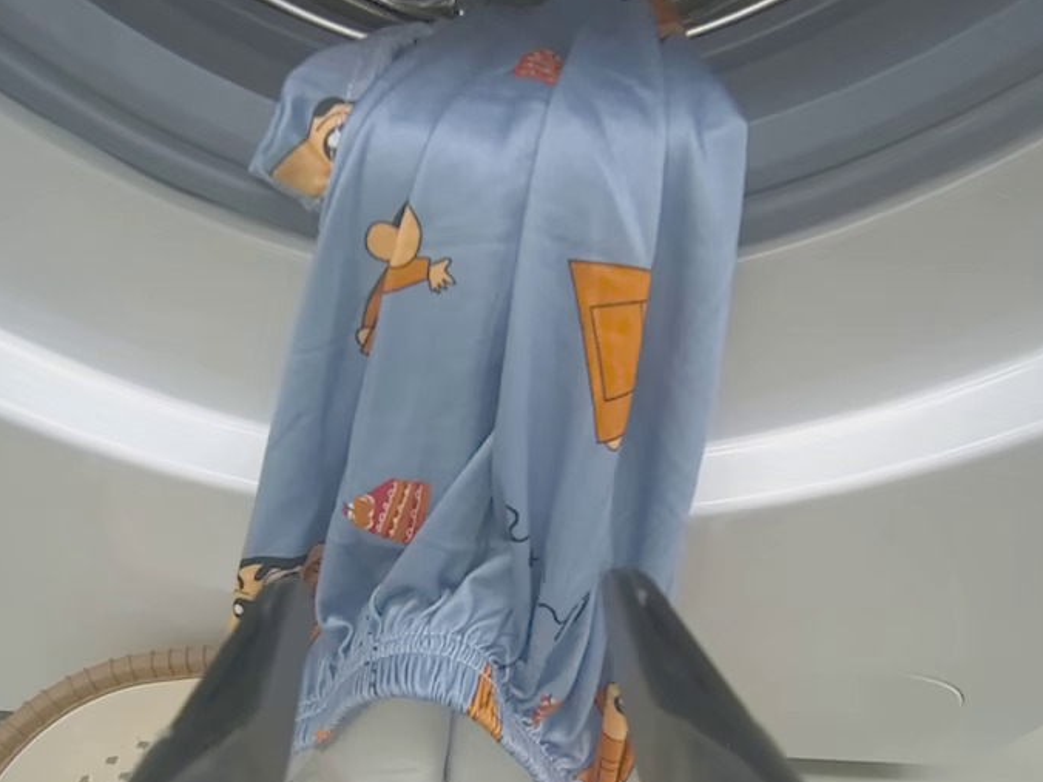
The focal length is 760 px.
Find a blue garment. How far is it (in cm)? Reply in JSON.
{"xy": [506, 145], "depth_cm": 15.2}
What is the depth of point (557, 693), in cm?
19.1
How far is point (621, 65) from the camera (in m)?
0.158
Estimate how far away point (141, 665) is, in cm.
27.0
